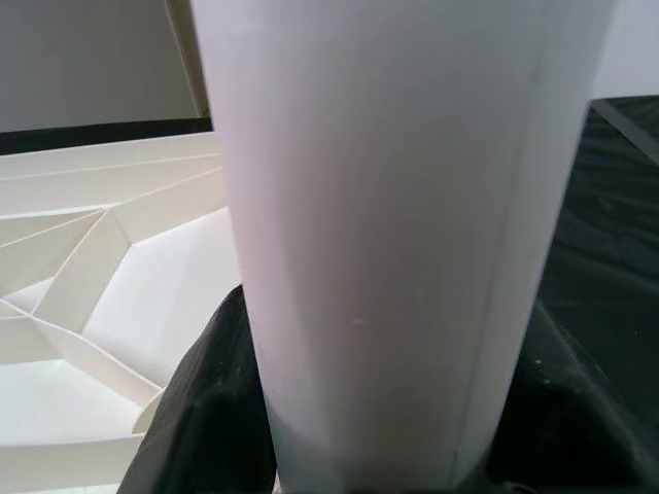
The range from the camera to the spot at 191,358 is 65 mm.
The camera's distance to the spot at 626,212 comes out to 295 mm.
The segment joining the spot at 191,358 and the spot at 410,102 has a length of 49 mm.
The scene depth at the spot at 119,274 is 264 mm.
